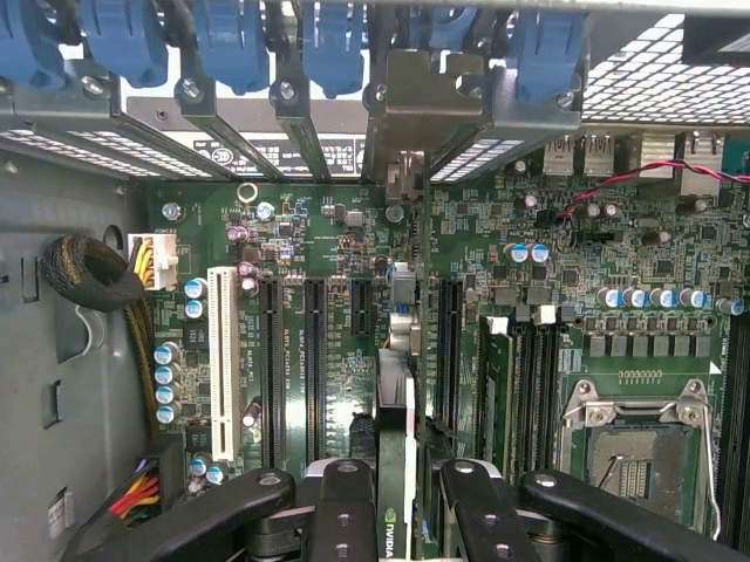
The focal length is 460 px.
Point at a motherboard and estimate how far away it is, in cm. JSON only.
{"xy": [560, 338], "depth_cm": 21.9}
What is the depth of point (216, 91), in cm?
9.9
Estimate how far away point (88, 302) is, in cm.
15.1
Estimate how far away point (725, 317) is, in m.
0.223
